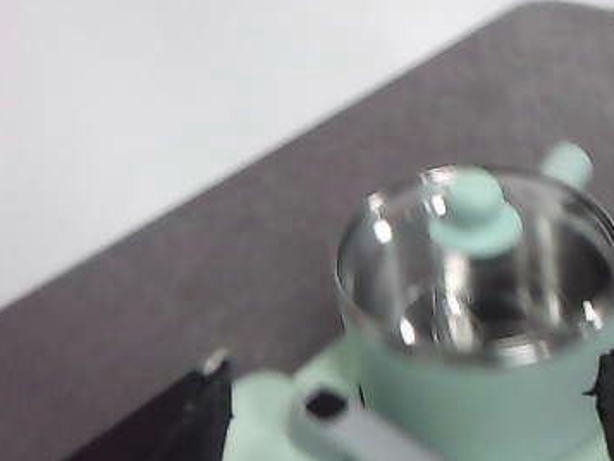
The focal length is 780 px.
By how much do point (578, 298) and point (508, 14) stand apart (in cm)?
68.8

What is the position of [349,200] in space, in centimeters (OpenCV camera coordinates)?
(4.0, -2.9, 74.2)

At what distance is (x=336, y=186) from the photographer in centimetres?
76.6

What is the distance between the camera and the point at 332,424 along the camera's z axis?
37.4 cm

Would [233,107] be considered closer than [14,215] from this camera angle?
No

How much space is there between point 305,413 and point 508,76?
0.617m

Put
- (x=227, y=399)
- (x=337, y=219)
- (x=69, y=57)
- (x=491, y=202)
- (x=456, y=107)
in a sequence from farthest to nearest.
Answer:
(x=456, y=107) > (x=337, y=219) > (x=69, y=57) > (x=491, y=202) > (x=227, y=399)

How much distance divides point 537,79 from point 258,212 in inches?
14.45

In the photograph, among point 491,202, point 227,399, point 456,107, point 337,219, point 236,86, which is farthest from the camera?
point 456,107

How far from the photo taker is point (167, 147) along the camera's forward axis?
770mm

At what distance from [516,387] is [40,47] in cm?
48.0

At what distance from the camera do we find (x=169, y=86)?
2.454 ft

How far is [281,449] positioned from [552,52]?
677mm

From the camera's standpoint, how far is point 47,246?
2.384ft

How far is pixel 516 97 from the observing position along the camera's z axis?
0.847 meters

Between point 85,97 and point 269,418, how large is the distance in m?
0.379

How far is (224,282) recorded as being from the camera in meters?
0.679

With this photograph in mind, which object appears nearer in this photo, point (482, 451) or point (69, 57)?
point (482, 451)

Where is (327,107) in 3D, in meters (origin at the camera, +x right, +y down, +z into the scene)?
(0.023, -0.141, 0.890)

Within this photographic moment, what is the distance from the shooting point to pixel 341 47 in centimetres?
87.1

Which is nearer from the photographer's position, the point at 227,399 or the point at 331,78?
the point at 227,399

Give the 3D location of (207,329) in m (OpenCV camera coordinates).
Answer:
(-0.077, 0.077, 0.636)

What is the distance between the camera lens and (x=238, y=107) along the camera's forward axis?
0.808 meters
